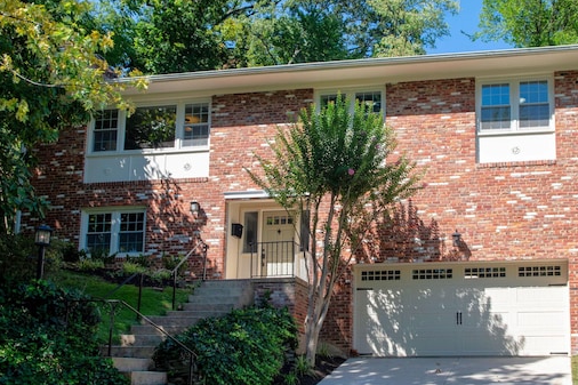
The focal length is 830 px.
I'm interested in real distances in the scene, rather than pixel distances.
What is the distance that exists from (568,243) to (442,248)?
249 cm

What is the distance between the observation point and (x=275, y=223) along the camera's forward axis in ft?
62.2

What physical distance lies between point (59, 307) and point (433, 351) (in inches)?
324

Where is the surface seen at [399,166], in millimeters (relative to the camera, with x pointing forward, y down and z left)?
(16279, -519, -2180)

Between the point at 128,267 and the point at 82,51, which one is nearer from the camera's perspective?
the point at 82,51

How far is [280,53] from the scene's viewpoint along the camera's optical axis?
31.3 meters

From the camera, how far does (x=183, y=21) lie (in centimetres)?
2852

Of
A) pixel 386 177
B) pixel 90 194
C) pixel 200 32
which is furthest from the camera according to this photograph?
pixel 200 32

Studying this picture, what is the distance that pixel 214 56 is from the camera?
29375mm

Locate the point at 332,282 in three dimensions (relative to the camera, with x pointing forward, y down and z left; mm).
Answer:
(15751, 1717, -838)

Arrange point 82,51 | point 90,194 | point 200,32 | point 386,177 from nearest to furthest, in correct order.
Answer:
point 82,51
point 386,177
point 90,194
point 200,32

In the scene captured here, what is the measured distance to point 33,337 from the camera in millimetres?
11155

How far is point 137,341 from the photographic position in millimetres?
13586

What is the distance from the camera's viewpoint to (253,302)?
53.3 ft

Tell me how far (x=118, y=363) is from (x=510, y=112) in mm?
9810

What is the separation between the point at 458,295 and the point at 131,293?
6713 mm

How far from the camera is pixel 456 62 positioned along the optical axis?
16934 millimetres

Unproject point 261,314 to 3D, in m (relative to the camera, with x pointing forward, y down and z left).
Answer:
(15.04, 2.21, 0.51)

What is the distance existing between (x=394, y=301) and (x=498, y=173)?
11.5ft

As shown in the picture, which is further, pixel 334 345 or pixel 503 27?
pixel 503 27

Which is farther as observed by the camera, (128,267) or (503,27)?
(503,27)

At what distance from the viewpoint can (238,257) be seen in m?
18.8

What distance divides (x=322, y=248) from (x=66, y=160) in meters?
6.73
